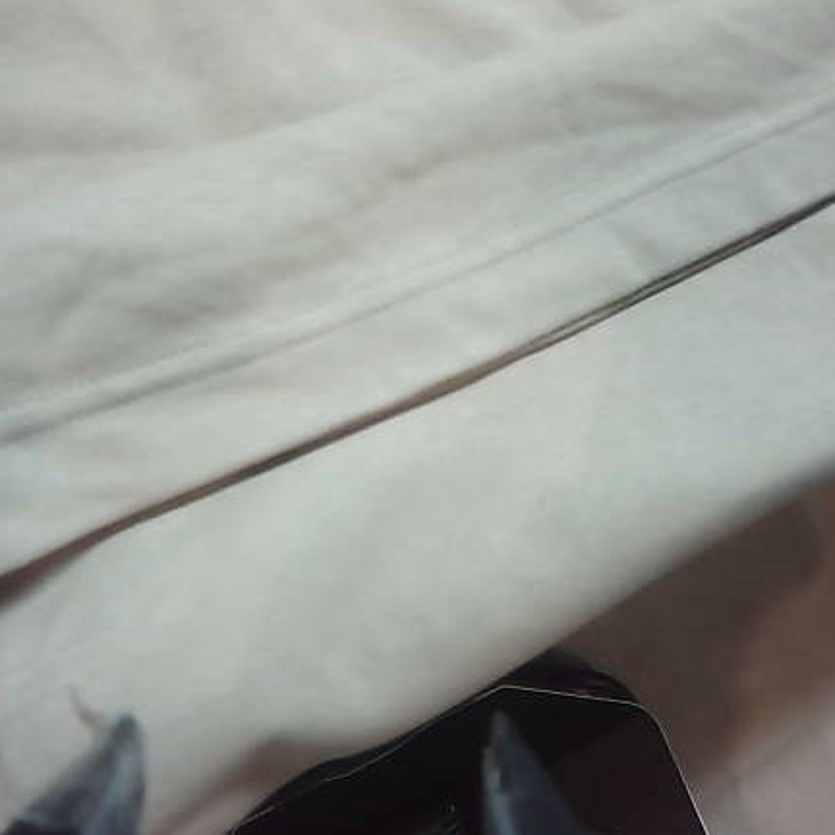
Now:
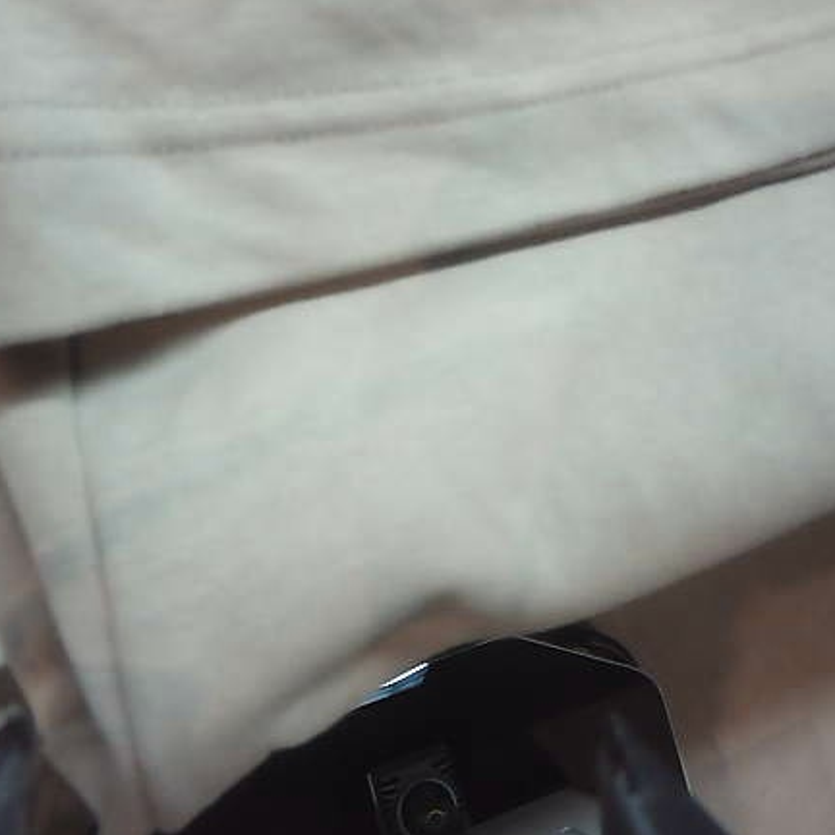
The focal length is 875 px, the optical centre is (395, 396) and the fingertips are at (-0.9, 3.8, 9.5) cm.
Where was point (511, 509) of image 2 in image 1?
[324, 661]
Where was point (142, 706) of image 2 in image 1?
out of view
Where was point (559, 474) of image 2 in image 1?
[367, 622]
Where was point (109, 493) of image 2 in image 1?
[1, 705]
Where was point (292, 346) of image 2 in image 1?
[140, 559]
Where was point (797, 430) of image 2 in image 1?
[559, 553]
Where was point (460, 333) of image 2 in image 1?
[278, 523]
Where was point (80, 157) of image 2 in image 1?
out of view
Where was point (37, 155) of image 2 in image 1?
out of view
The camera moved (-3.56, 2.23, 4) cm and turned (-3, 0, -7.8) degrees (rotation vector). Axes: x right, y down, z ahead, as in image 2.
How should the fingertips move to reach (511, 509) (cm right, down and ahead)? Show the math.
In image 1: (324, 661)
Lens distortion: small
Without the rotation = (324, 661) rotated by (3, 0, 7.8) degrees = (293, 600)
Parallax in x = 293 - 511 = -218 px
Pixels from centre = 293 - 395 = -102 px
Depth = (focal length * move right - pixels from centre * move ahead) / parallax = (875 * (-3.56) - (-102) * 4) / (-218) = (-3115 - (-408)) / (-218) = -2707 / (-218) = 12.4 cm
Right of the camera = (x - centre x) * depth / focal length = (511 - 395) * 12.4 / 875 = 1.6 cm
Down from the camera = (y - centre y) * depth / focal length = (509 - 396) * 12.4 / 875 = 1.6 cm
From the fingertips = (right, down, depth) - fingertips = (1.6, 1.6, 12.4) - (-0.9, 3.8, 9.5) = (2.5, -2.2, 2.9) cm
Between the fingers? no
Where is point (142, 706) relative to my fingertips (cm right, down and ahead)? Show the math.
In image 1: out of view, so can't triangulate
Depth ≈ 10.1 cm
Right of the camera = (x - centre x) * depth / focal length = (142 - 395) * 10.1 / 875 = -2.9 cm
Down from the camera = (y - centre y) * depth / focal length = (706 - 396) * 10.1 / 875 = 3.6 cm
From the fingertips = (right, down, depth) - fingertips = (-2.9, 3.6, 10.1) - (-0.9, 3.8, 9.5) = (-2.0, -0.2, 0.6) cm
Between the fingers? maybe
